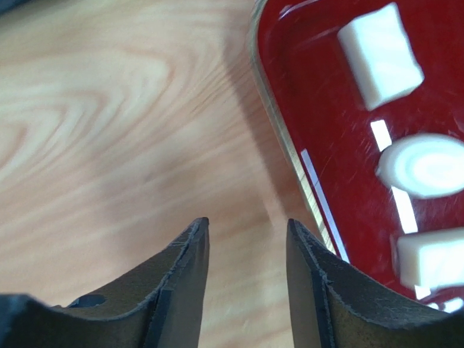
Input: In the left-right direction, how far is the red tray at (x=327, y=125) from the fingers? Use inches. Count right as positive.
Output: 1.3
Input: How far forward along the gripper's axis does the red tray at (x=327, y=125) sit relative to the gripper's fingertips? Use inches.
Output: 1.7
